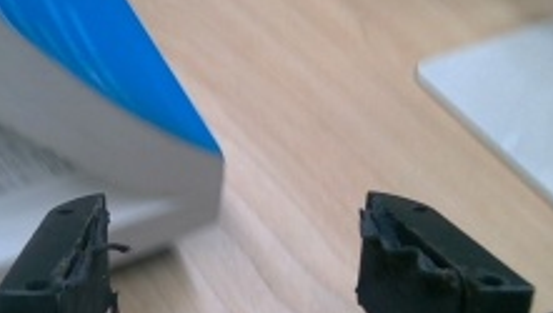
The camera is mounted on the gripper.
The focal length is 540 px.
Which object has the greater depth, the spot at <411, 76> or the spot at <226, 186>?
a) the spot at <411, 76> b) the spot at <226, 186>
a) the spot at <411, 76>
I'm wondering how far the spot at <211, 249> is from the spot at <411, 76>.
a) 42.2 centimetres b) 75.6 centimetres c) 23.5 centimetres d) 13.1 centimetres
d) 13.1 centimetres
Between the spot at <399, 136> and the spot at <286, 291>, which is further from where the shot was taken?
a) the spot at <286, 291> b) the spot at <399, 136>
b) the spot at <399, 136>
